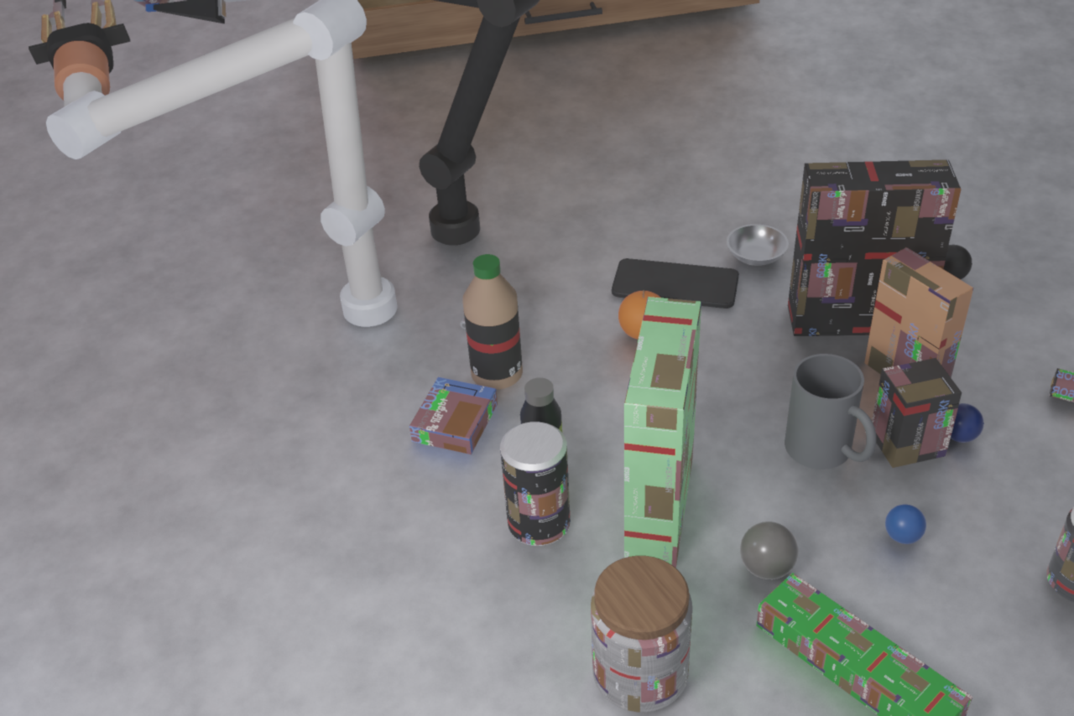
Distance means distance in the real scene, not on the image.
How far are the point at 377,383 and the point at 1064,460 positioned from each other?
776 millimetres

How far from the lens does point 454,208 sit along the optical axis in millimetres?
1599

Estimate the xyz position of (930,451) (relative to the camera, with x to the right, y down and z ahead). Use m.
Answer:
(0.424, 0.101, 1.281)

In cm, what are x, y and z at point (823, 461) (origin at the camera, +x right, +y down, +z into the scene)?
(30.8, 11.2, 128.0)

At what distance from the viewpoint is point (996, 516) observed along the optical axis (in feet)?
4.03

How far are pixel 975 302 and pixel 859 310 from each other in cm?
17.4

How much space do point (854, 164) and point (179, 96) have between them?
0.74 m

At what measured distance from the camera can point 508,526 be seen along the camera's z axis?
4.056 feet

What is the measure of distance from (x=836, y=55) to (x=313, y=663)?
135.1 cm

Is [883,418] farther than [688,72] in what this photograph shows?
No

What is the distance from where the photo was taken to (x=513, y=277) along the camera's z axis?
1.57 meters

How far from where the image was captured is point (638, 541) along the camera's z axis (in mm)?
1183

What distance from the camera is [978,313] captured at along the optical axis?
4.817 ft

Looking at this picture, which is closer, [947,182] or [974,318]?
[947,182]

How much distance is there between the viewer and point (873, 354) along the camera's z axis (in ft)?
4.56

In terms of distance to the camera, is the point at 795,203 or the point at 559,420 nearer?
the point at 559,420

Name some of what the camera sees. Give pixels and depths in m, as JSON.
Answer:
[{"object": "ball", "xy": [967, 423], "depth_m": 1.279}]

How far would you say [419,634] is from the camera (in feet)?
3.79
